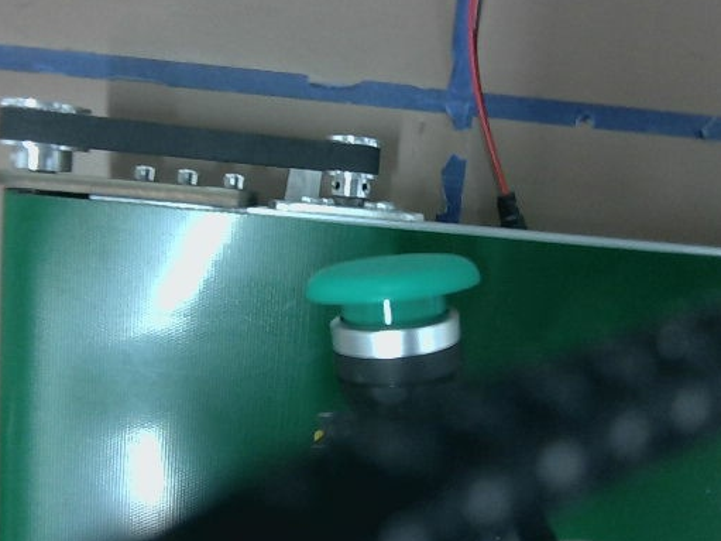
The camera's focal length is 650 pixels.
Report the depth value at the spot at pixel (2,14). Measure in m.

That's 0.265 m.

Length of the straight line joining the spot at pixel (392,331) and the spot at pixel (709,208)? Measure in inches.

Best guess: 7.5 in.

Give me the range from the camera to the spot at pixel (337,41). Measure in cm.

I'd estimate 26.7 cm.

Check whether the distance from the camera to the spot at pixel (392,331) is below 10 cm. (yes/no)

no

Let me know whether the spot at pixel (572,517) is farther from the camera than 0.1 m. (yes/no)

yes

